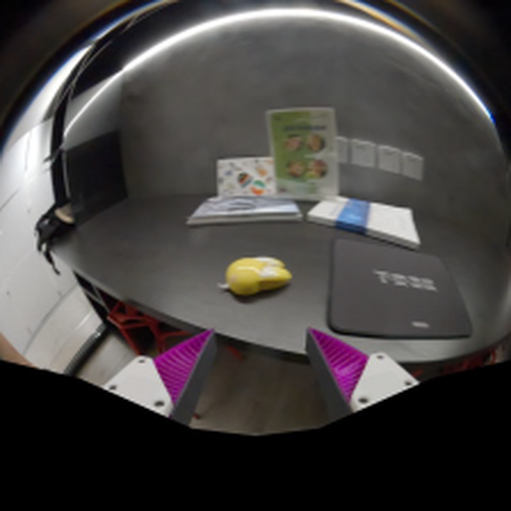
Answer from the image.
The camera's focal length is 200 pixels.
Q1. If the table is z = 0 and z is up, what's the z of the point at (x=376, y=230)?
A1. 2.0 cm

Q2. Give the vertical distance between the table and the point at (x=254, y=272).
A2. 3.0 cm

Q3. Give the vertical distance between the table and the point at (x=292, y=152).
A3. 17.0 cm

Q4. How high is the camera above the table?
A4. 19.9 cm

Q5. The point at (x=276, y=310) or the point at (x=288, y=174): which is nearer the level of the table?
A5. the point at (x=276, y=310)

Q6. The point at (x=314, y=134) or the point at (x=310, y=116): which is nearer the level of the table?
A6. the point at (x=314, y=134)

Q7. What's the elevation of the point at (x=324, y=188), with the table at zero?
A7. 5.9 cm

